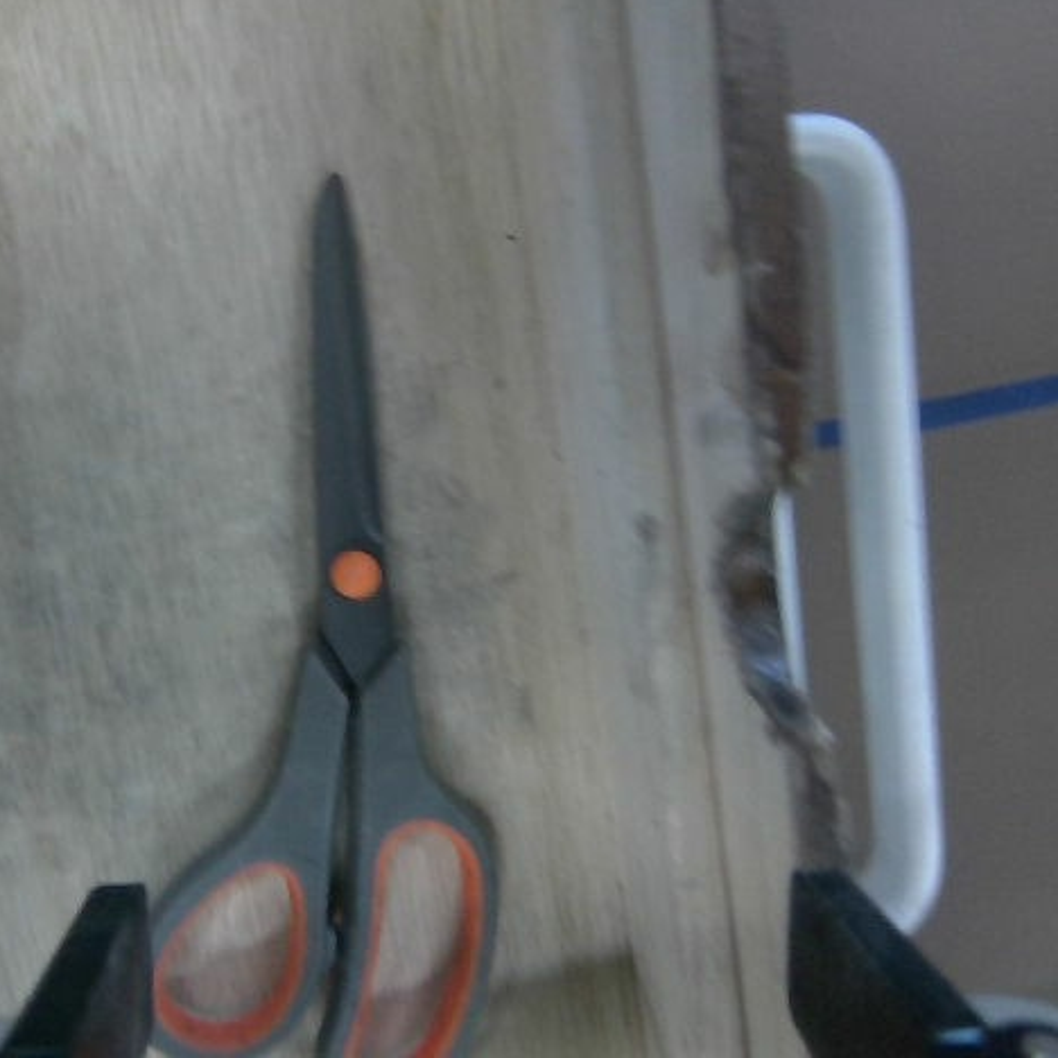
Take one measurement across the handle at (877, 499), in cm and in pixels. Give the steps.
Physical size ≈ 15.7 cm
Endpoints: (843, 120), (917, 925)
Size in pixels = √((917 - 843)² + (925 - 120)²) = 808 px
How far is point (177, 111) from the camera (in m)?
0.20
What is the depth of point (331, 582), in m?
0.22
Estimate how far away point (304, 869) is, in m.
0.22
